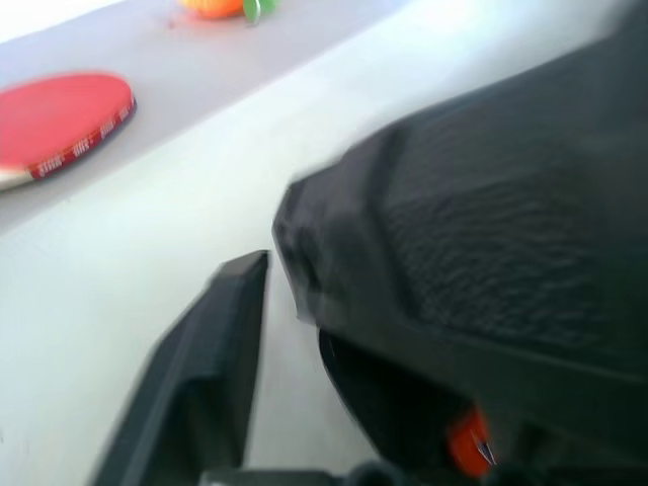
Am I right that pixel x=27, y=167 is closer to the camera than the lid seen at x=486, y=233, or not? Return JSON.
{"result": false}
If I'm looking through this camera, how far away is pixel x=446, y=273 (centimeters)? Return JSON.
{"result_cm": 7.8}
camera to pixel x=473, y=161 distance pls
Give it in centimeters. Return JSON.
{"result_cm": 7.5}
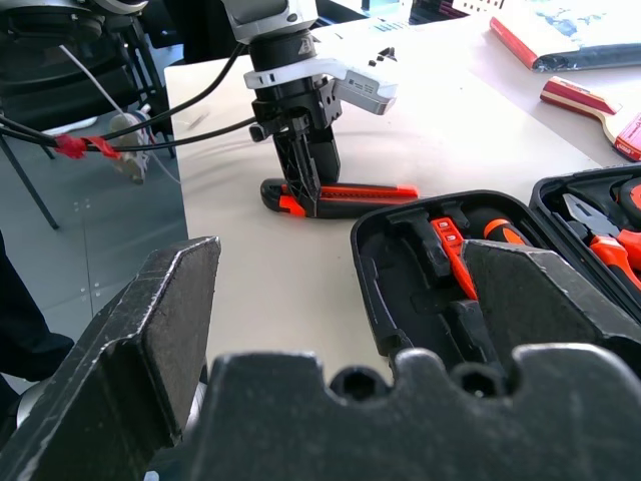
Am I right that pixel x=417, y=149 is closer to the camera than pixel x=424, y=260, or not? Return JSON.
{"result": false}
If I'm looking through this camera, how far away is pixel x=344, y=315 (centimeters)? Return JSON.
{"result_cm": 26.2}
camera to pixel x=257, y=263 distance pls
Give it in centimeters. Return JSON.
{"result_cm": 29.8}
